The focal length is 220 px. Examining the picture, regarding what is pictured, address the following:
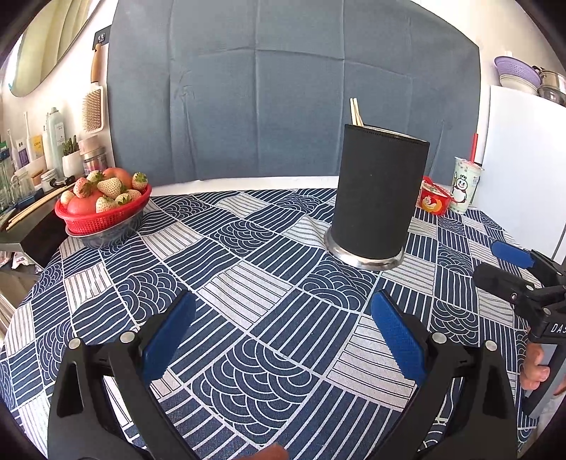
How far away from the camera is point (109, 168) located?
27.2 cm

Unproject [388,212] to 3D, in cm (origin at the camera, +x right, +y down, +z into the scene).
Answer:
(11.6, -1.9, 21.7)

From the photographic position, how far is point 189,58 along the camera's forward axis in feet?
1.084

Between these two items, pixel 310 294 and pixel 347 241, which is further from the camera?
pixel 347 241

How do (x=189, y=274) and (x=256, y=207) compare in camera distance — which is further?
(x=256, y=207)

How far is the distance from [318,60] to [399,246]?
0.425 m

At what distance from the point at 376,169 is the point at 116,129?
0.563 meters

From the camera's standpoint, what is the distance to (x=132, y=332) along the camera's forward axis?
6.4 cm

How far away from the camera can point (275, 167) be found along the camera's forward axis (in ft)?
1.652

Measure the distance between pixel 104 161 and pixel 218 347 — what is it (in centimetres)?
52.5

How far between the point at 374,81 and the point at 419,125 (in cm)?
19.0

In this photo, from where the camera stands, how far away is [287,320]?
18.5cm

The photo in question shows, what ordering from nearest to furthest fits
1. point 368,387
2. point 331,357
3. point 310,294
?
point 368,387 < point 331,357 < point 310,294

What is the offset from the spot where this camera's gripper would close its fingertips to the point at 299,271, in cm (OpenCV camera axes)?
(1.9, 1.2, 11.2)

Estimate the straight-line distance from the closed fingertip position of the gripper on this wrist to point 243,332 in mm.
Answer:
75

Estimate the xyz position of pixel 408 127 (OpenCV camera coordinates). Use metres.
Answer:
(0.346, -0.283, 0.479)

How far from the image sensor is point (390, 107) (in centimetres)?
44.6

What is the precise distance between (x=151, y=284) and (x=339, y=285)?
20.8 centimetres

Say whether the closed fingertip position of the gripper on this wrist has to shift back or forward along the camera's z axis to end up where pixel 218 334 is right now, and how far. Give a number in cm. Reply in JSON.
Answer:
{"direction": "forward", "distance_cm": 3.6}

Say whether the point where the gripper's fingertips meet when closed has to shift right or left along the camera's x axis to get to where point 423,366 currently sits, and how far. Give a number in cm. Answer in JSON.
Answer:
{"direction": "right", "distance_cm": 5.1}

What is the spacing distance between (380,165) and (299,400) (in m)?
0.218

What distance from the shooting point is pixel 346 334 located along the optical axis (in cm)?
17.1

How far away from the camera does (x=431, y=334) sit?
6.4 centimetres

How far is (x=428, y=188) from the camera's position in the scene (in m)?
0.395

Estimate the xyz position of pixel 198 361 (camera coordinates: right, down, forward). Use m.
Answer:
(-0.066, 0.104, 0.142)

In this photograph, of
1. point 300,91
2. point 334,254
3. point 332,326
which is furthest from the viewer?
point 300,91

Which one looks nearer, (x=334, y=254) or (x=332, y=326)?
(x=332, y=326)
